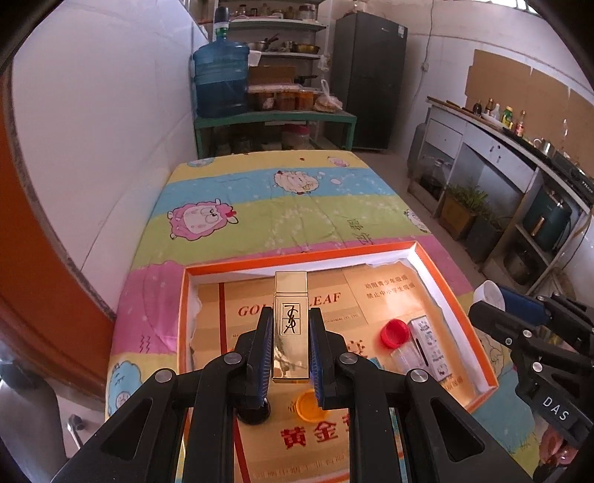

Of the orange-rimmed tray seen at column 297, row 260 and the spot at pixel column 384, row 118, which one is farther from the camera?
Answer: The spot at pixel column 384, row 118.
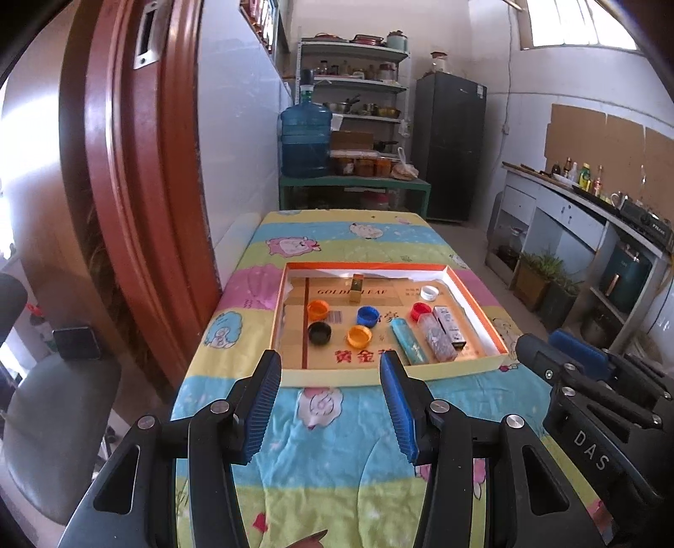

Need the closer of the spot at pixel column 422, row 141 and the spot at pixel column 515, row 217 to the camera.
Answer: The nearer one is the spot at pixel column 515, row 217.
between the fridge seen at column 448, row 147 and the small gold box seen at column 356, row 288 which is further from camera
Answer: The fridge, I'd say.
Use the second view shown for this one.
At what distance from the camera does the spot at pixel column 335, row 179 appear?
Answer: Its depth is about 48.9 inches.
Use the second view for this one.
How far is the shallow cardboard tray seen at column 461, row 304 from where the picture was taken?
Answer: Its depth is about 15.9 inches.
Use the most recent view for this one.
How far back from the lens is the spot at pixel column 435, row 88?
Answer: Around 62.5 inches.
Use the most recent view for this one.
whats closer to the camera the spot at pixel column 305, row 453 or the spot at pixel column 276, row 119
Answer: That would be the spot at pixel column 305, row 453.
